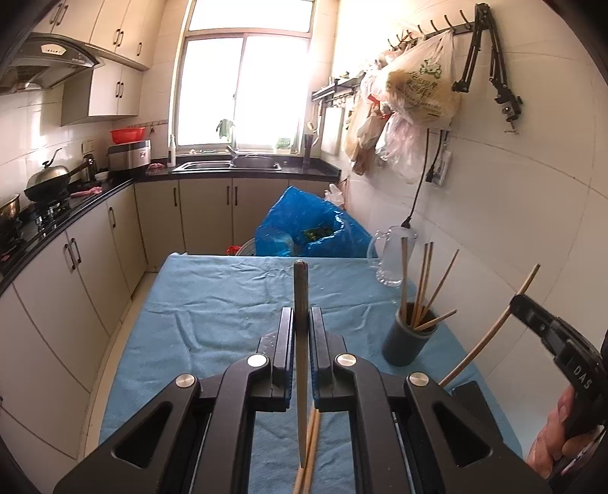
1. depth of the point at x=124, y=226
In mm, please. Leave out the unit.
1167
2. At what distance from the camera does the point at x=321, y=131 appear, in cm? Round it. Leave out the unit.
168
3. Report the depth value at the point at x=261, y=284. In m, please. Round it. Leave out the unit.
0.55
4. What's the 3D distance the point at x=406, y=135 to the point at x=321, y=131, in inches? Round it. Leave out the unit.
46
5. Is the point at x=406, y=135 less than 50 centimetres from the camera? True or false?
false
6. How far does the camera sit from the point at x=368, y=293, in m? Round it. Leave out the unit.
0.57
